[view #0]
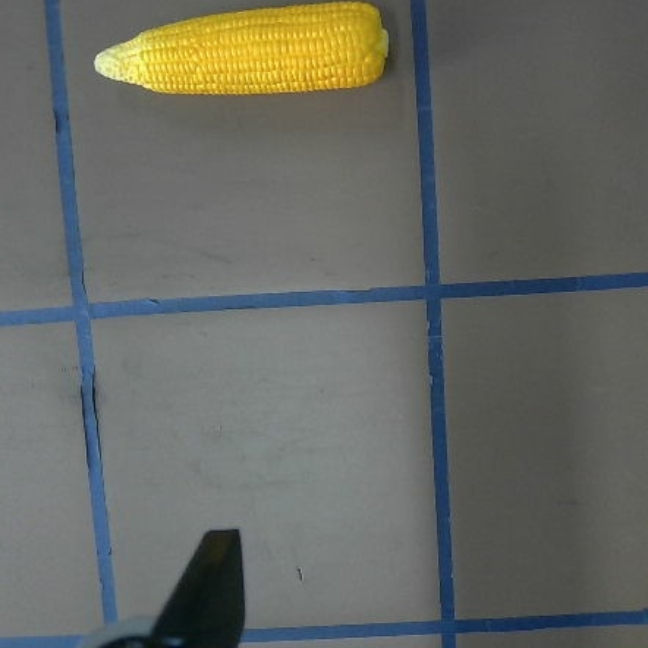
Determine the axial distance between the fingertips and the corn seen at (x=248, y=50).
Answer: Approx. 10 inches
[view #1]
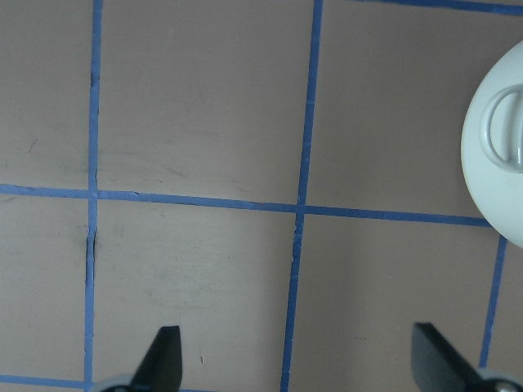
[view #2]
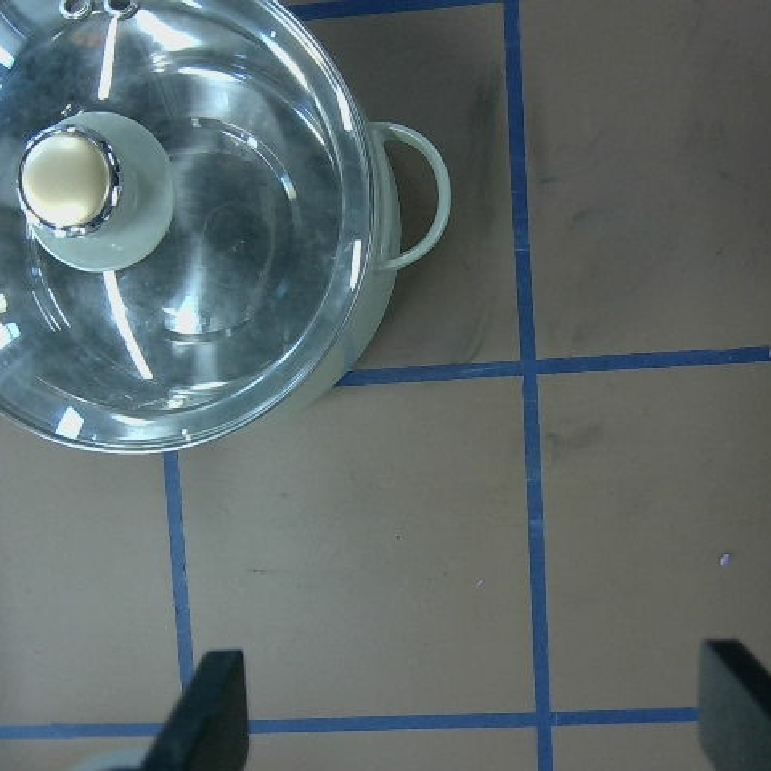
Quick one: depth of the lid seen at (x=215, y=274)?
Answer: Approx. 17 inches
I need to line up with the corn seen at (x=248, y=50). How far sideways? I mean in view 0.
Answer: 4 inches to the left
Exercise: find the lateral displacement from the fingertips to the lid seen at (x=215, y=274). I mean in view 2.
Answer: 5 inches to the left
